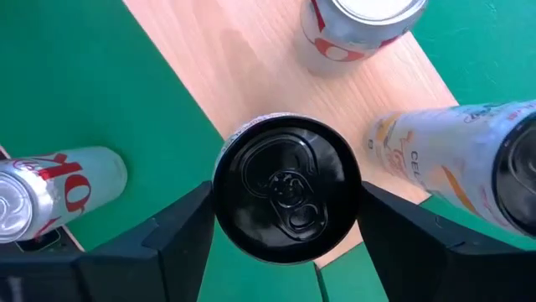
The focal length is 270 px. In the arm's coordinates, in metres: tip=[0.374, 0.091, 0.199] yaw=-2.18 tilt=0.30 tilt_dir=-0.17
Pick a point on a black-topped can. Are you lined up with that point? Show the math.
Black-topped can: at (287, 189)
Spot straight below the gripper: (293, 198)
Error right in the picture ~ -0.003 m
Error up in the picture ~ 0.005 m
Picture right, in the arm's axes = (cos(yaw), sin(yaw)) = (cos(-2.18), sin(-2.18)) = (-0.572, -0.820)
Picture up, in the arm's axes = (-sin(yaw), cos(yaw)) = (0.820, -0.572)
Move = error right * picture right + error up * picture up = -0.003 * (-0.572, -0.820) + 0.005 * (0.820, -0.572) = (0.006, 0.000) m
Target = tip + move = (0.374, 0.091) + (0.006, 0.000) = (0.380, 0.091) m
Distance to move = sqrt(0.006**2 + 0.000**2) = 0.006 m
Lined up (within 0.02 m)? 0.006 < 0.02, so yes
